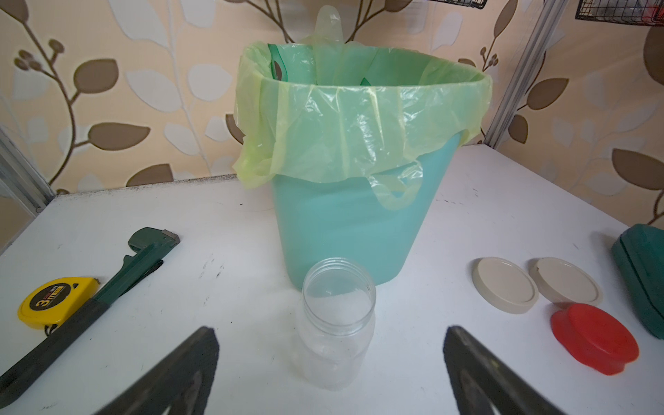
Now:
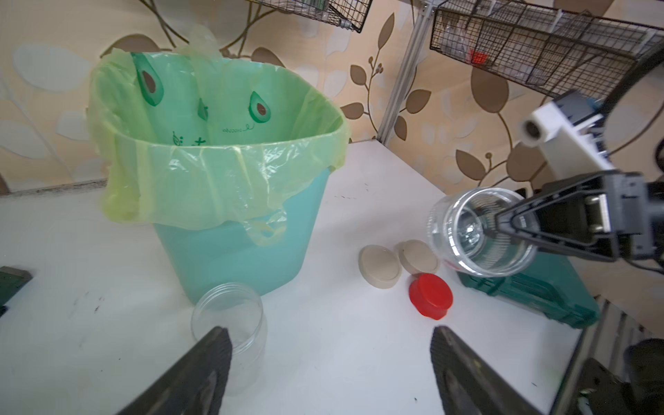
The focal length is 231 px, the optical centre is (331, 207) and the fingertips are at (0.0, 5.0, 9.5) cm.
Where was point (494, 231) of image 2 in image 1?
out of view
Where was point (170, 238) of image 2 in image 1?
[288, 205]
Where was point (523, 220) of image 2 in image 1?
out of view
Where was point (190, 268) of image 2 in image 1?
[300, 241]
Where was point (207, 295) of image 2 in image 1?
[315, 267]
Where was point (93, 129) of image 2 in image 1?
[242, 85]
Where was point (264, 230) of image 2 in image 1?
[392, 189]
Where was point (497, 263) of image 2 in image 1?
out of view
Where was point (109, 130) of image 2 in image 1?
[257, 76]
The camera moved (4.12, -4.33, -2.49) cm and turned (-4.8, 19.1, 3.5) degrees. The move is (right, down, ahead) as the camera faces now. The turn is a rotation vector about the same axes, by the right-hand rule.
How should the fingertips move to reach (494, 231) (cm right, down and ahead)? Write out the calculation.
Match in image 1: out of view, so can't triangulate
Depth ~ 23.2 cm
Right of the camera = (x - centre x) * depth / focal length = (494 - 331) * 23.2 / 231 = 16.4 cm
Down from the camera = (y - centre y) * depth / focal length = (231 - 207) * 23.2 / 231 = 2.4 cm
From the fingertips = (right, down, depth) - fingertips = (16.4, 2.4, 23.2) - (0.0, 5.0, 9.5) = (16.4, -2.6, 13.7) cm
Would closing now pinch that exact spot? no
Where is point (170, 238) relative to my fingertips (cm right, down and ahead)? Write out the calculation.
Match in image 1: (288, 205)
Lens distortion: small
With the camera's turn undone = (288, 205) rotated by (4.8, -19.1, -3.5) degrees = (198, 189)
Parallax in y = 189 - 238 = -49 px
Pixels from centre = 189 - 207 = -18 px
Depth = (focal length * move down - pixels from centre * move ahead) / parallax = (231 * (-4.33) - (-18) * (-2.49)) / (-49) = (-1000.23 - 44.82) / (-49) = -1045.05 / (-49) = 21.3 cm
Right of the camera = (x - centre x) * depth / focal length = (170 - 331) * 21.3 / 231 = -14.8 cm
Down from the camera = (y - centre y) * depth / focal length = (238 - 207) * 21.3 / 231 = 2.9 cm
From the fingertips = (right, down, depth) - fingertips = (-14.8, 2.9, 21.3) - (0.0, 5.0, 9.5) = (-14.8, -2.1, 11.8) cm
Would closing now pinch that exact spot? no
